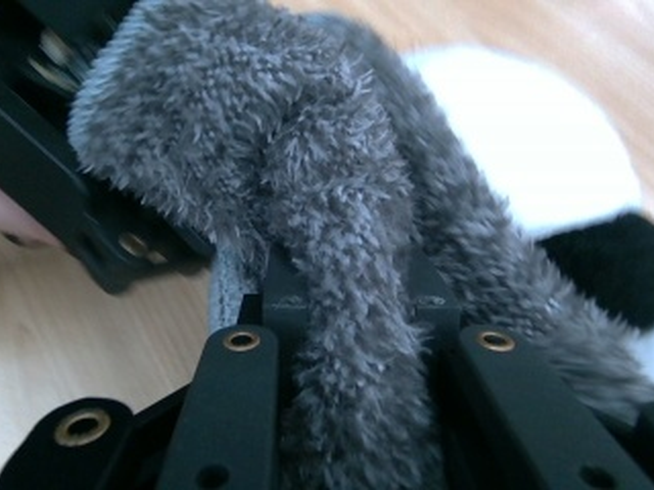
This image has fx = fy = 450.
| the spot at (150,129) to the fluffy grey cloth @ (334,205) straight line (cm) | 4 |
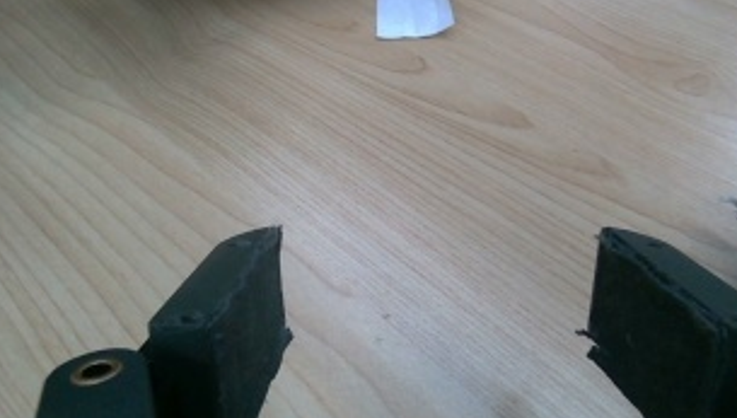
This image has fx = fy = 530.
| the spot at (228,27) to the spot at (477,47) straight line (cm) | 11 |
